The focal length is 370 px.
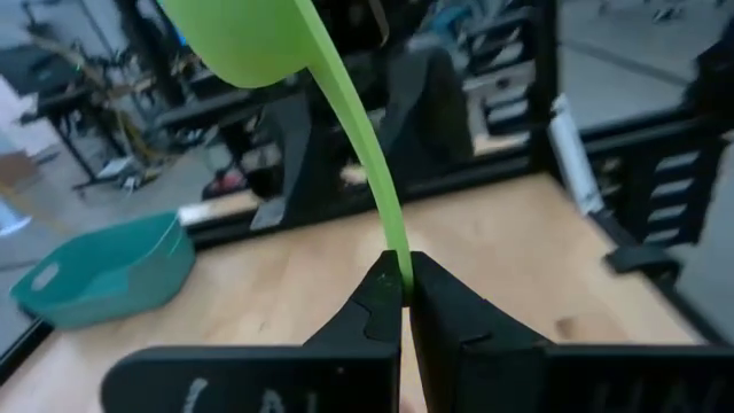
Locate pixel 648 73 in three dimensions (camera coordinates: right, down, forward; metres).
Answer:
(1.906, -0.929, 2.511)

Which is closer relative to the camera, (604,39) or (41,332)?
(41,332)

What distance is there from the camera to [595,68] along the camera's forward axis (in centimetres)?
287.5

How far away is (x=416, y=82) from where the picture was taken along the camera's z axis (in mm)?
169

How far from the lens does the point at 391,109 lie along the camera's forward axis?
0.16 m

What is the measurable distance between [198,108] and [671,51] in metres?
3.29

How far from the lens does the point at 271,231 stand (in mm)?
580

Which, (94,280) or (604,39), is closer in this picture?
(94,280)

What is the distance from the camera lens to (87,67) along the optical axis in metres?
3.48

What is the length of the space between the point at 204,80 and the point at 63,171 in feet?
16.16

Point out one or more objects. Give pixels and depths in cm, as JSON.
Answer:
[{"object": "basket", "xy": [98, 270], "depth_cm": 58.1}]

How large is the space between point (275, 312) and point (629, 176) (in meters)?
0.51

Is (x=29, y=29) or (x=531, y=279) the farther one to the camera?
(x=29, y=29)

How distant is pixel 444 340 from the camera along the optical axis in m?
0.07

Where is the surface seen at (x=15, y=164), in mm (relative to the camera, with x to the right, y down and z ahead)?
(-3673, -468, 3808)

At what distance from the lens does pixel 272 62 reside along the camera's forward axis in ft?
0.32

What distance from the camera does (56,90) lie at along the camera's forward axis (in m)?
3.44

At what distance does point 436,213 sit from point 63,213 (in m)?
3.97
